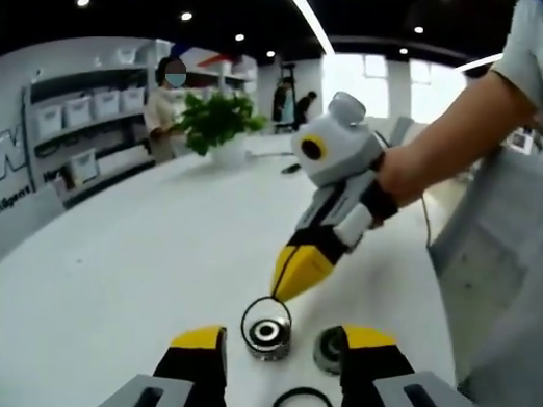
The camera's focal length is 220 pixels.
Q: Can you tell how far the point at (x=201, y=352) is from the camera? [centimetres]
A: 7.4
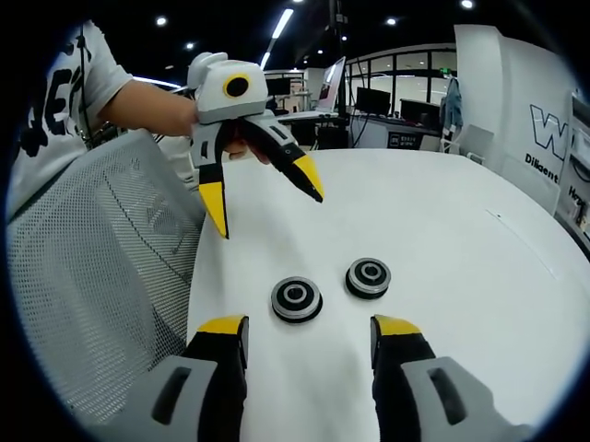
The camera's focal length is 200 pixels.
Q: Can you tell how far the point at (x=318, y=122) is from the camera? [centimetres]
A: 69.9
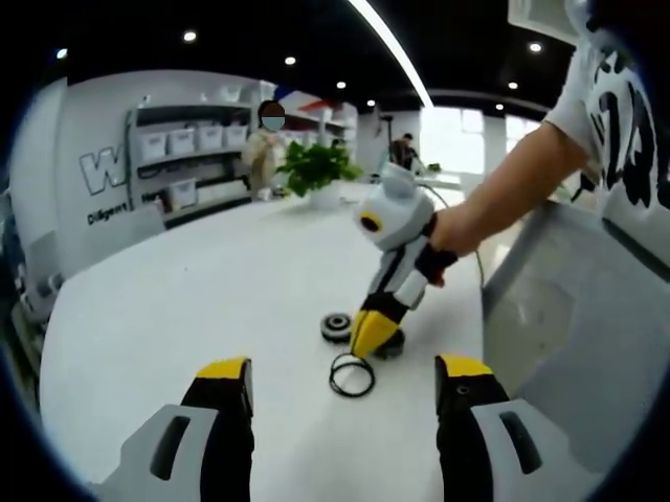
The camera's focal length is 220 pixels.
Q: Can you tell how far the point at (x=512, y=247) is from the camera? [centimetres]
A: 29.4
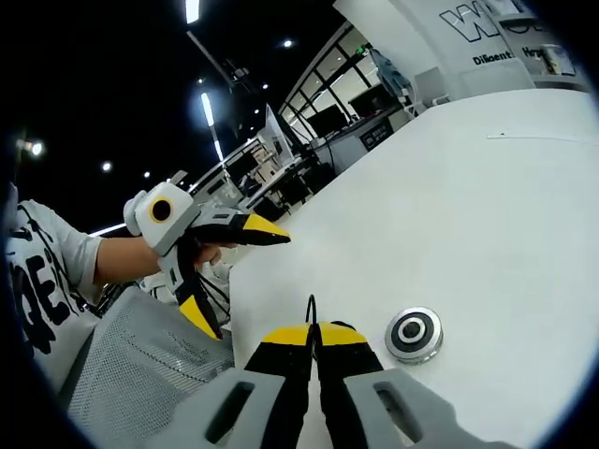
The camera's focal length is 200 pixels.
Q: Can you tell how far the point at (x=346, y=137) is from the camera? [centimetres]
A: 197.5
